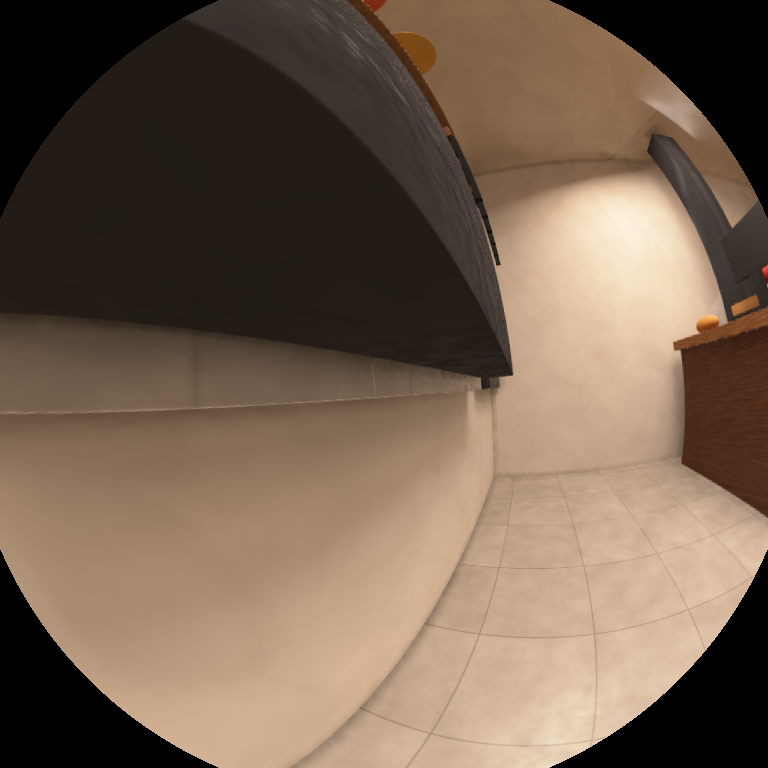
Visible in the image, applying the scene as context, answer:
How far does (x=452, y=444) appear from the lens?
94.0 centimetres

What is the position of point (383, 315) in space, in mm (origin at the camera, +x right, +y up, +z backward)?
(0, 43, -153)

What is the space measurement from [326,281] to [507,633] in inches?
41.85

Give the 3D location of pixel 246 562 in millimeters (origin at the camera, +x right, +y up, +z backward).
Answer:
(-162, -210, -213)

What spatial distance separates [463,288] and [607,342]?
97.27 inches

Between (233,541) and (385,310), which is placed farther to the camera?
(233,541)

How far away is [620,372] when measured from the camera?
1.534 metres

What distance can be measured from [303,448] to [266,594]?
8.50 inches

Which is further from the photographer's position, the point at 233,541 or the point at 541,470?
the point at 541,470

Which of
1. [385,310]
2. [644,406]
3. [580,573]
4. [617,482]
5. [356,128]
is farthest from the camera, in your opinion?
[644,406]

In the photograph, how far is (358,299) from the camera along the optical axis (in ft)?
0.406

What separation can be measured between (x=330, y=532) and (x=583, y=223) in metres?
3.063

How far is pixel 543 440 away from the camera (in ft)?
6.288

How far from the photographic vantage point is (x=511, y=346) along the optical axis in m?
2.084

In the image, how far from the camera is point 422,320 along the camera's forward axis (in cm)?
16.9

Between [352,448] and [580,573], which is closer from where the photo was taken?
[352,448]

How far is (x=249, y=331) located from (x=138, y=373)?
0.085m

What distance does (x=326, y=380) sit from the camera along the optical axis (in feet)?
0.872

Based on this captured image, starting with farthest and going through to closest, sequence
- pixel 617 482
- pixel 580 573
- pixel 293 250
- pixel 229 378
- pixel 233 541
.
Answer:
pixel 617 482, pixel 580 573, pixel 233 541, pixel 229 378, pixel 293 250

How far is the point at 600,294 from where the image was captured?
1.604 m

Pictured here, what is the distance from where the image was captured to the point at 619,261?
144.8 centimetres

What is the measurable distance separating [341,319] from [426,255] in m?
0.082

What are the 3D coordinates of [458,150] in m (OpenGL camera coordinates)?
(0.359, 1.126, -0.805)
